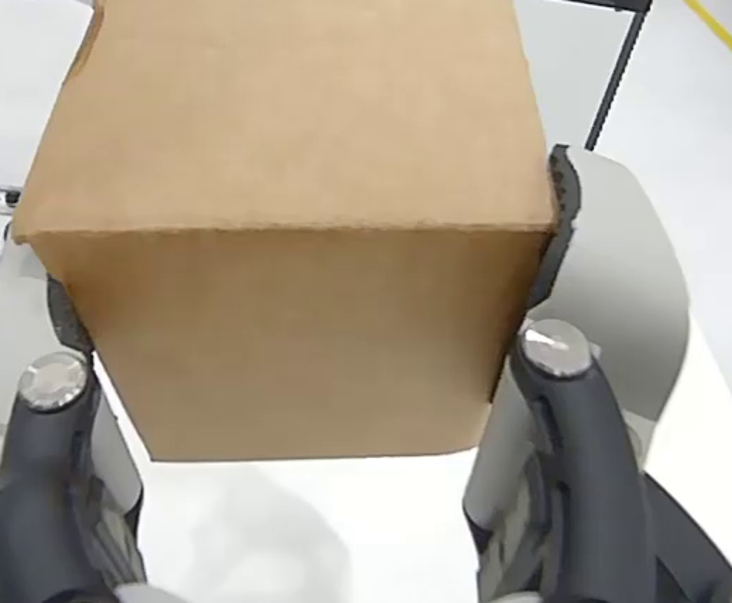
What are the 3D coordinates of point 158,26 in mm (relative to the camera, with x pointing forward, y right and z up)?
(115, -39, 48)

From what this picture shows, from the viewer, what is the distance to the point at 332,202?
3.90 inches

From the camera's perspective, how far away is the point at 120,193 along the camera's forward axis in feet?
0.313

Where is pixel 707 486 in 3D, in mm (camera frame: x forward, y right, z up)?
(588, 279, -157)

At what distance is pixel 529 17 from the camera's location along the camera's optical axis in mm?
886

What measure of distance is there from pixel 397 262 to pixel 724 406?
2.114 feet

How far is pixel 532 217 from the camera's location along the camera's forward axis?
0.101 m

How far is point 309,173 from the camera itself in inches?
3.98

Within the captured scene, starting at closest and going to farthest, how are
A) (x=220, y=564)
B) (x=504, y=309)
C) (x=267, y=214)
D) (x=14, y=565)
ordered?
(x=14, y=565), (x=267, y=214), (x=504, y=309), (x=220, y=564)

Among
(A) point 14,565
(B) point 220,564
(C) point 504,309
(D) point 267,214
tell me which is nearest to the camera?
(A) point 14,565

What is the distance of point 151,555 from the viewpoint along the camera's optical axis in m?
0.480

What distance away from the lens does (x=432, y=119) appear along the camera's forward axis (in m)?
0.109

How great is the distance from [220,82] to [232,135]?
0.041 ft

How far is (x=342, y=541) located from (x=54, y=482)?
18.07 inches

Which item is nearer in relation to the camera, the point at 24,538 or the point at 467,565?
the point at 24,538

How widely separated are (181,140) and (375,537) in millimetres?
460

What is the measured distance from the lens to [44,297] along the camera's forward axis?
9.7 cm

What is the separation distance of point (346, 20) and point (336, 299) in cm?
5.2

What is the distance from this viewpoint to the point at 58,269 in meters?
0.100

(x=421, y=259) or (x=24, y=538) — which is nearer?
(x=24, y=538)

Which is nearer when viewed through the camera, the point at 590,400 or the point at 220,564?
the point at 590,400

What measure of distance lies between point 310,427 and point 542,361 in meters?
0.073

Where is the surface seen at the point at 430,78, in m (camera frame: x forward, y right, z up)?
(0.114, 0.010, 0.038)
